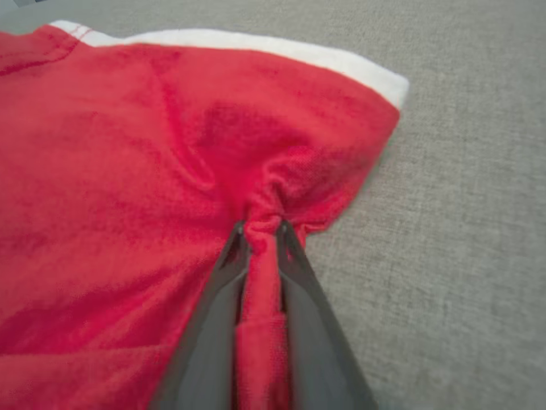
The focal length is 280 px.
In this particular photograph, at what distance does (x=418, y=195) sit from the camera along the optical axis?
0.099 metres

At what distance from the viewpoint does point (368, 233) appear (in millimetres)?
94

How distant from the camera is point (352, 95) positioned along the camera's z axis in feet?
0.310

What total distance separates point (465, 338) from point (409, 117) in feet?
0.270

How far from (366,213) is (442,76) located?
3.22 inches

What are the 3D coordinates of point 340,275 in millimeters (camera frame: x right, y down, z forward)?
(21, 22, 87)

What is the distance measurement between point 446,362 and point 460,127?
85 millimetres

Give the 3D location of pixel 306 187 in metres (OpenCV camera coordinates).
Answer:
(0.011, -0.006, 0.092)

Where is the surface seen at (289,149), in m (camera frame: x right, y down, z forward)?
(0.005, -0.018, 0.090)

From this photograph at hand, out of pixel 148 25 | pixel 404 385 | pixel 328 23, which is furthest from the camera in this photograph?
pixel 148 25

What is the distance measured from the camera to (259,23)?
0.581 feet

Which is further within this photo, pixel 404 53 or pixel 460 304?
pixel 404 53

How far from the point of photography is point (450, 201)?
0.097 m

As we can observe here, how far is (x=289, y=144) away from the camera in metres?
0.089

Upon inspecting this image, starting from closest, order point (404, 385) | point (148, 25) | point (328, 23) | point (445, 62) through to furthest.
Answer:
point (404, 385) → point (445, 62) → point (328, 23) → point (148, 25)

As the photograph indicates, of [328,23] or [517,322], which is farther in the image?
[328,23]

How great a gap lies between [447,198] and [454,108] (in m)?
0.046

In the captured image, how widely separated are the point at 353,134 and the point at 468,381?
7.3 cm

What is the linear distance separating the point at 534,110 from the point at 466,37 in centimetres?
5.8

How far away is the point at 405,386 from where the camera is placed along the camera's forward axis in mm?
72

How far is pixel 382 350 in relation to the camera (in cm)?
7.7

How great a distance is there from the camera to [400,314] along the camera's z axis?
81mm

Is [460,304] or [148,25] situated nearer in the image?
[460,304]
